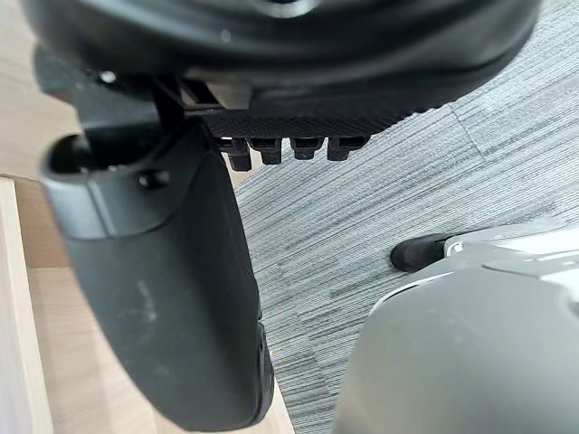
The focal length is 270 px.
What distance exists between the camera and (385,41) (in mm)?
45

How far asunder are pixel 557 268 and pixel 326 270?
51.6cm

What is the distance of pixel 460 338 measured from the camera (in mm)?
80

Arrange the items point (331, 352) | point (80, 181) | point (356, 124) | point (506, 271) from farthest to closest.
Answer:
point (331, 352) > point (506, 271) > point (356, 124) > point (80, 181)

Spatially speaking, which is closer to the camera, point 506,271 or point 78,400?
point 506,271

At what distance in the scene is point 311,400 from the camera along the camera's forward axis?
0.623m

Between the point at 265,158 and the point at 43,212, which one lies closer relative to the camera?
the point at 265,158

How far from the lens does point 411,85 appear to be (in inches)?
2.12

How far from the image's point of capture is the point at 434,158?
558 millimetres

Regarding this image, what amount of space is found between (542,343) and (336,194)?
1.899 feet

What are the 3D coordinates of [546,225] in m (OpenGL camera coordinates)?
(0.439, -0.010, -0.473)

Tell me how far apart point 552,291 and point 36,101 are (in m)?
0.483

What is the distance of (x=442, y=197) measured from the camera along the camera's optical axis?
54.6 centimetres

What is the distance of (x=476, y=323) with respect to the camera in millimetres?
83

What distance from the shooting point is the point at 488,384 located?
0.218 ft

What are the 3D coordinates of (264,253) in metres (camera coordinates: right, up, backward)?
(-0.077, -0.088, -0.710)

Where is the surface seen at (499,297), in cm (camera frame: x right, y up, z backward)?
(6.7, -2.6, -9.0)

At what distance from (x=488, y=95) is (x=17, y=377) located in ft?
2.706

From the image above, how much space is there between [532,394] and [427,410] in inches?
0.96

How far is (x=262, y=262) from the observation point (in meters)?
0.711

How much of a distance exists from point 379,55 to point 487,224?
0.579m

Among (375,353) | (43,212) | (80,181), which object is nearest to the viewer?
(80,181)

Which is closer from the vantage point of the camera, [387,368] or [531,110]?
[387,368]
